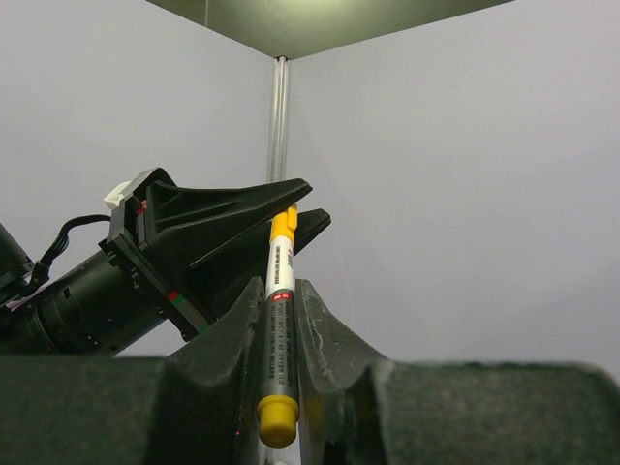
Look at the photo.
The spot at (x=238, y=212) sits 8 inches from the camera.
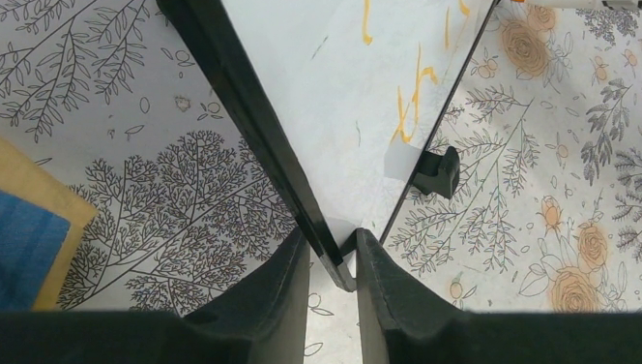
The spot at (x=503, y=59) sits 11 inches from the camera.
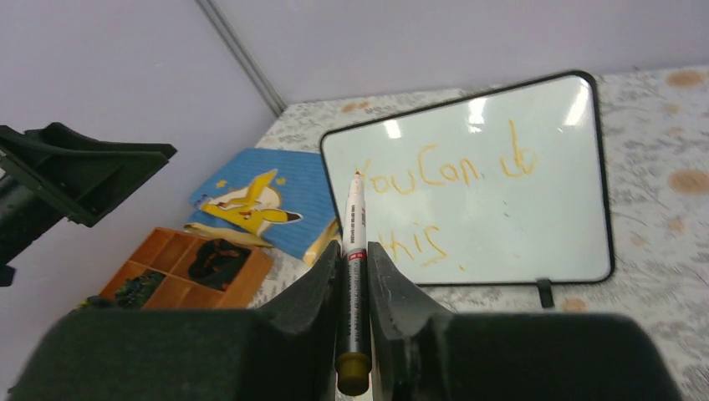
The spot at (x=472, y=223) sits 16 inches from the camera.
